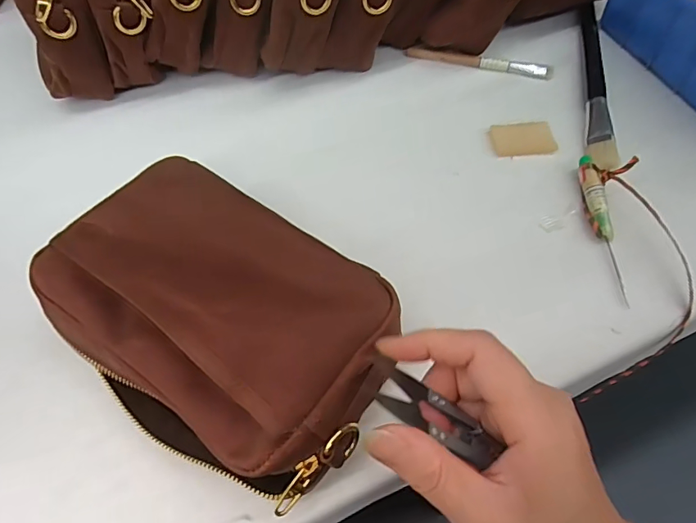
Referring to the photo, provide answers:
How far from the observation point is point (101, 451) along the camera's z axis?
260mm

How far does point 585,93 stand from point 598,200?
0.413ft

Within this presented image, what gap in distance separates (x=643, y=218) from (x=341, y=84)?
271mm

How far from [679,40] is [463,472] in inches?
16.10

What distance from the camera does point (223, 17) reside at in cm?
37.4

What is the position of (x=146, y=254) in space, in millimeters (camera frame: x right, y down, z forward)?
(-106, -4, 243)

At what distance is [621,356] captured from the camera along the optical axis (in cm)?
28.3

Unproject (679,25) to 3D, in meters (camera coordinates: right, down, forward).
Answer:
(0.275, -0.195, 0.385)

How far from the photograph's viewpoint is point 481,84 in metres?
0.42

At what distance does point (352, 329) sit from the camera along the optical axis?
225 mm

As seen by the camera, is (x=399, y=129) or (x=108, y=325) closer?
(x=108, y=325)

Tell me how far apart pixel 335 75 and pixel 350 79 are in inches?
0.61

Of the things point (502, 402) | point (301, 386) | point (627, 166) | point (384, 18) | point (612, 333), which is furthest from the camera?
point (384, 18)

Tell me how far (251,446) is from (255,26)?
1.072 ft

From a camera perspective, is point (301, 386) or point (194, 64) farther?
point (194, 64)

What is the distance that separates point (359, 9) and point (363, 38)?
27mm

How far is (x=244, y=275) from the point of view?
23.3cm

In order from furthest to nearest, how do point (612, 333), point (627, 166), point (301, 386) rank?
point (627, 166) → point (612, 333) → point (301, 386)

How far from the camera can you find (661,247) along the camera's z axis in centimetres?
30.4

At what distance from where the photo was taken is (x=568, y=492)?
16.9 centimetres

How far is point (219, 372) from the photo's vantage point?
208 millimetres

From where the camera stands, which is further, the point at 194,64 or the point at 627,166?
the point at 194,64

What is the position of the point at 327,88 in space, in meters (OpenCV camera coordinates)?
(-0.019, -0.159, 0.427)
